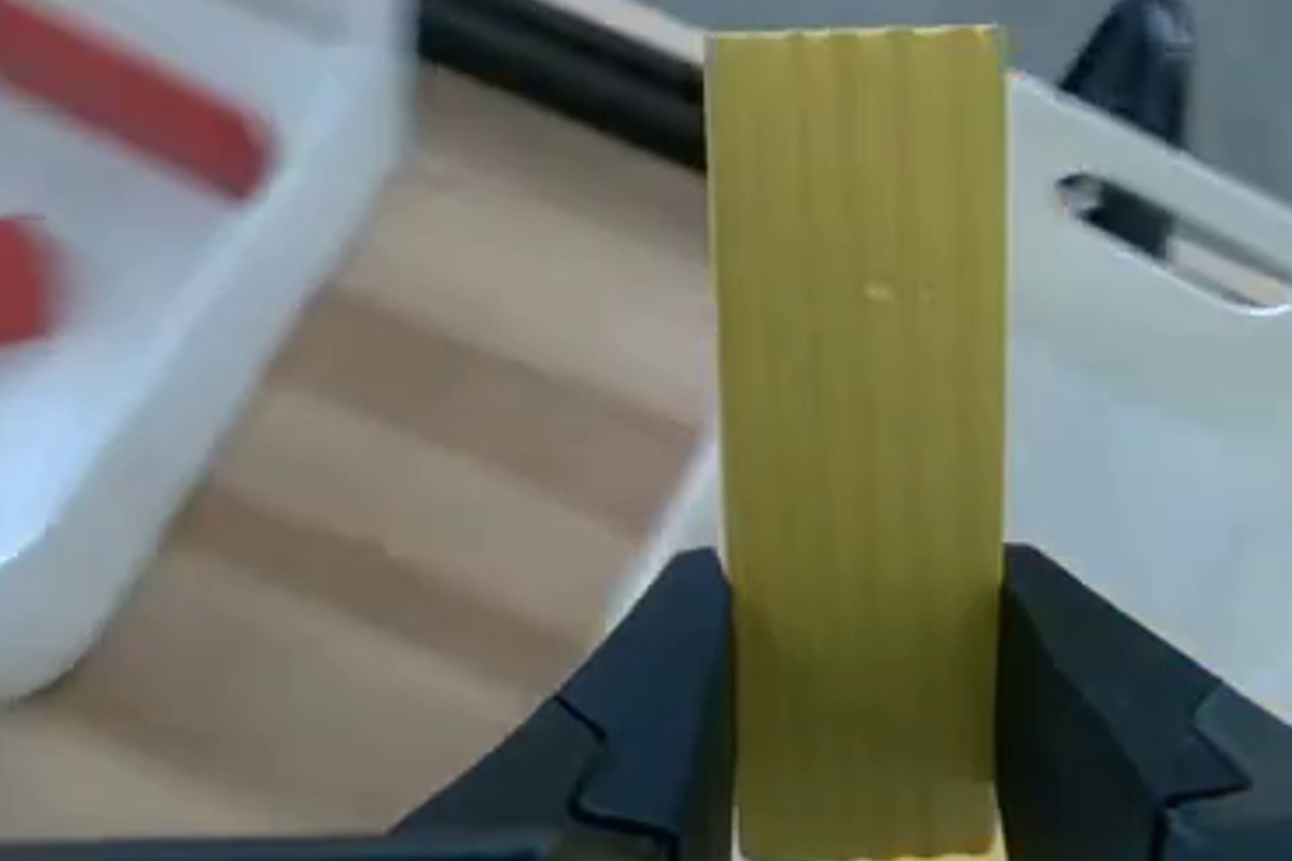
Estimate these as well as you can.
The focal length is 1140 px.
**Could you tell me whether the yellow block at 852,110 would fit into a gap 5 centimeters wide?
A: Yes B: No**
A

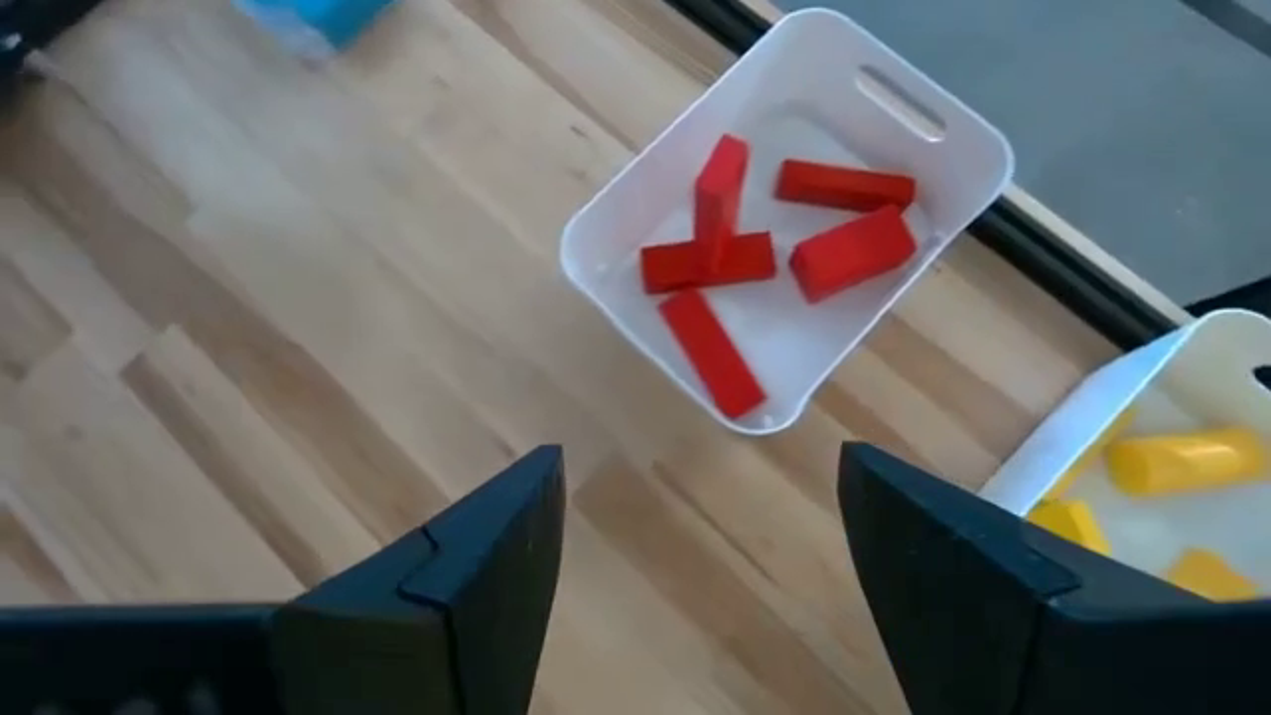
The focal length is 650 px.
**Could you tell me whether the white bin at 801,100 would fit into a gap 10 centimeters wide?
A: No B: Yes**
A

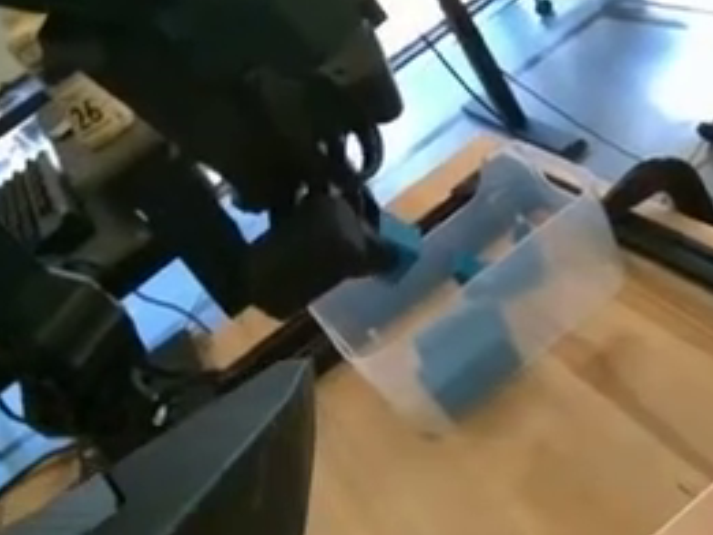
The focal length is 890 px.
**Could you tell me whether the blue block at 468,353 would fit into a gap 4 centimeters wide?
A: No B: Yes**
A

